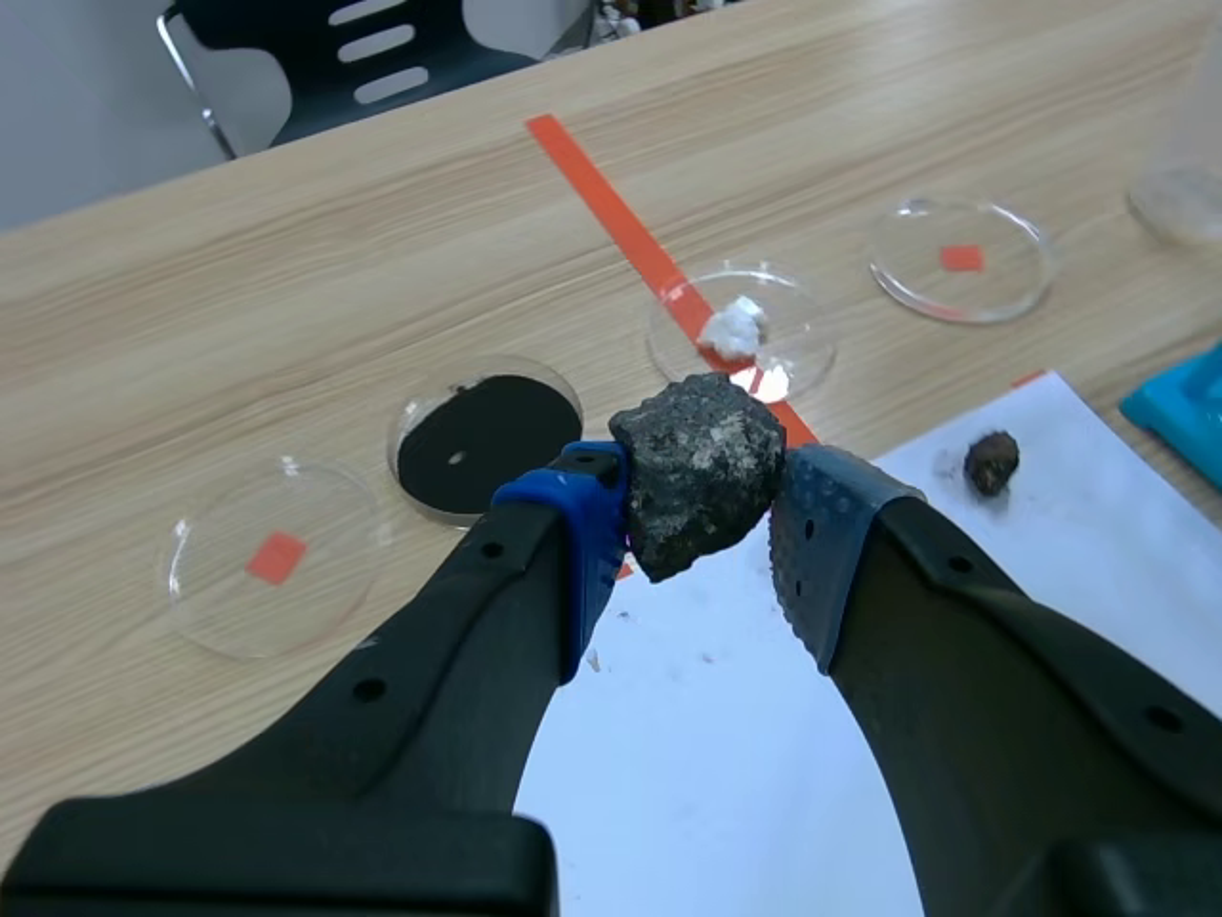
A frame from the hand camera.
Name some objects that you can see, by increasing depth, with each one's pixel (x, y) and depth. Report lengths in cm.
- white paper sheet: [699, 761]; 25.9 cm
- small brown rock: [991, 463]; 30.1 cm
- clear petri dish: [283, 551]; 31.5 cm
- clear petri dish: [480, 425]; 34.3 cm
- white powder clump: [736, 333]; 35.2 cm
- clear petri dish: [797, 350]; 36.2 cm
- clear petri dish: [944, 260]; 39.0 cm

